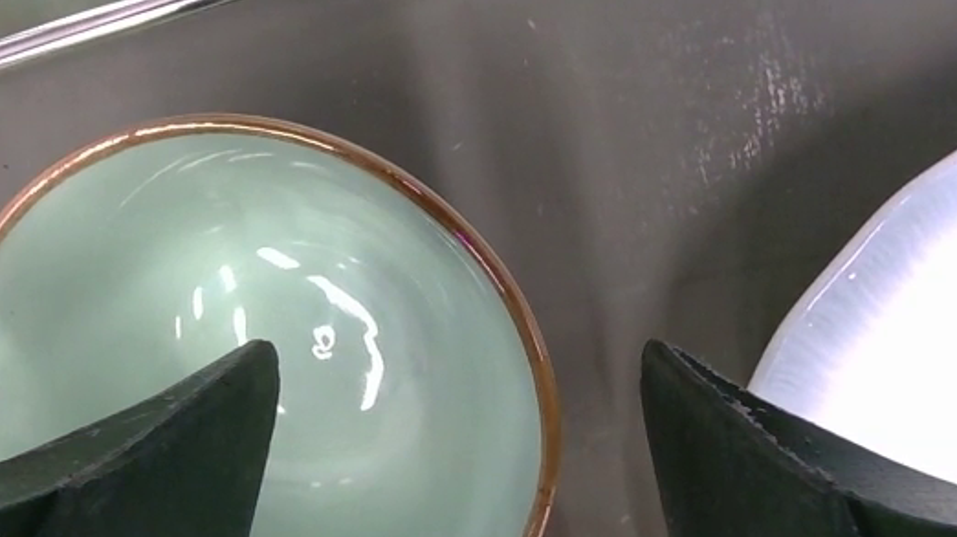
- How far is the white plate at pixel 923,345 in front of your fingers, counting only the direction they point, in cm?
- approx. 0.6 centimetres
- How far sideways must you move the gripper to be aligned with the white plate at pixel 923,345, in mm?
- right 103 millimetres
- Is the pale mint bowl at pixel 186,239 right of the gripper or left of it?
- left
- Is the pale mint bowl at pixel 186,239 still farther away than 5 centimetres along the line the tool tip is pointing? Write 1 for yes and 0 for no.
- 0
